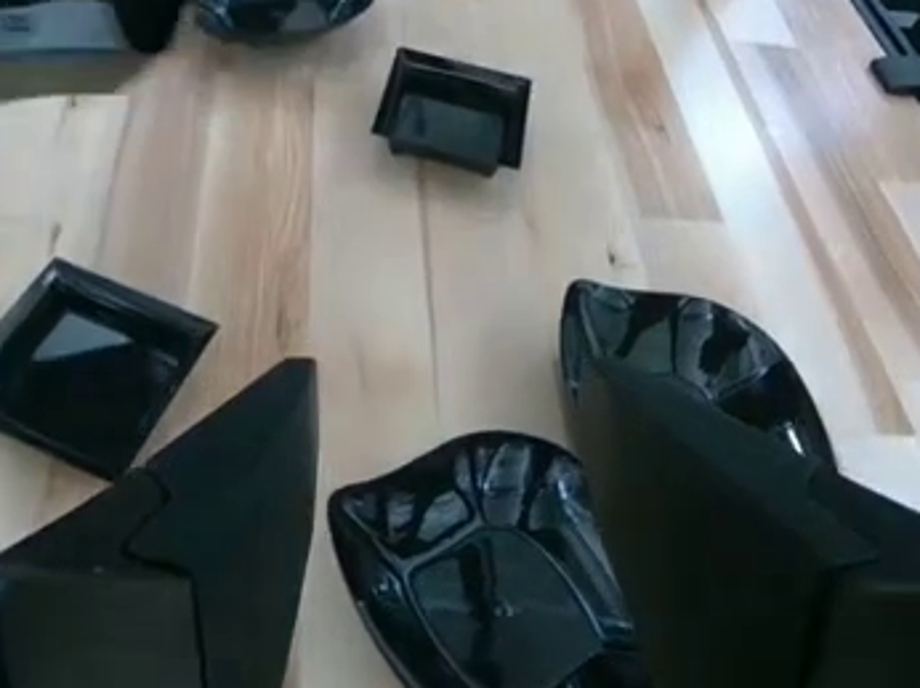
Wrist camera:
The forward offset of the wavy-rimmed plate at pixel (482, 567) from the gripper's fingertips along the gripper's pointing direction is 9.7 cm.
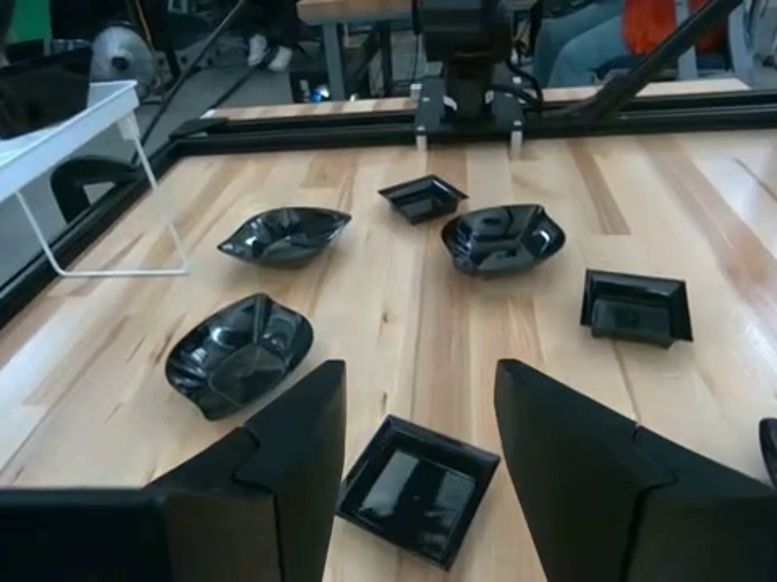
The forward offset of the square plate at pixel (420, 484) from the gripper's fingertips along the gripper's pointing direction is 11.0 cm.
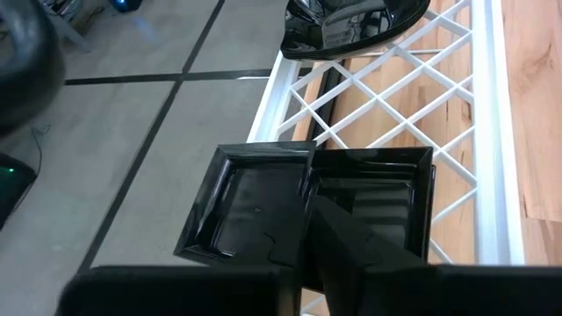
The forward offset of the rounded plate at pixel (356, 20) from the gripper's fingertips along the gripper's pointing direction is 10.0 cm.
